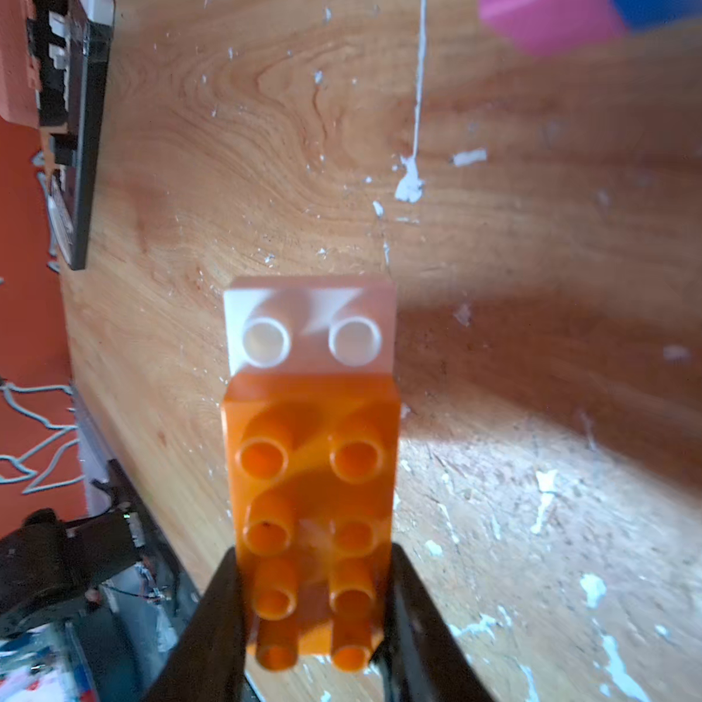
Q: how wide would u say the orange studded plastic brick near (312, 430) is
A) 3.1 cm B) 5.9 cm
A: A
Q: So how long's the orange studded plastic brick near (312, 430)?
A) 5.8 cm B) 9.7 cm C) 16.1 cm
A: A
